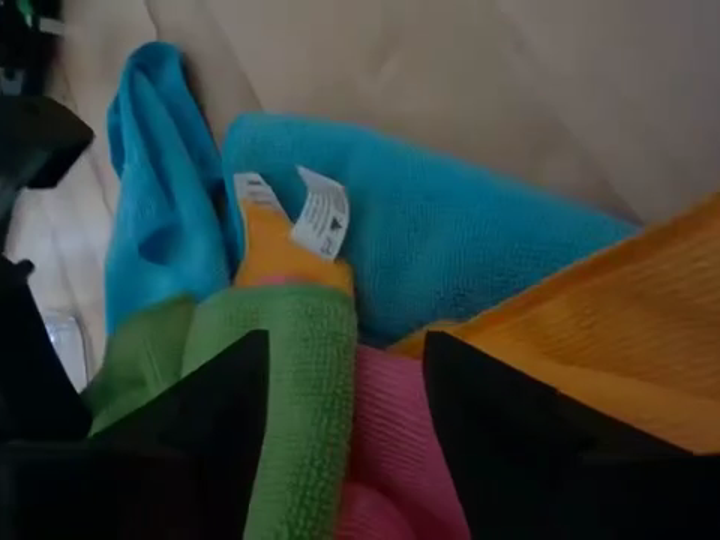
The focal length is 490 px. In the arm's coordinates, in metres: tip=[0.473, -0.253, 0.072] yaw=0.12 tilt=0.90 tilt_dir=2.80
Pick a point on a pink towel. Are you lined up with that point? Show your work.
Pink towel: pixel (392, 450)
Where the gripper would land if lowered straight down: (500, 335)
Error right in the picture ≈ -0.002 m
Error up in the picture ≈ -0.024 m
Picture right, in the arm's axes = (cos(yaw), sin(yaw)) = (cos(0.12), sin(0.12)) = (0.993, 0.120)
Picture up, in the arm's axes = (-sin(yaw), cos(yaw)) = (-0.120, 0.993)
Move = error right × picture right + error up × picture up = -0.002 × (0.993, 0.120) + (-0.024) × (-0.120, 0.993) = (0.001, -0.024) m
Goal = tip + move = (0.473, -0.253) + (0.001, -0.024) = (0.474, -0.277) m
Distance to move = √(0.001² + (-0.024)²) = 0.024 m
Lined up (within 0.02 m)? 0.024 ≥ 0.02, so no
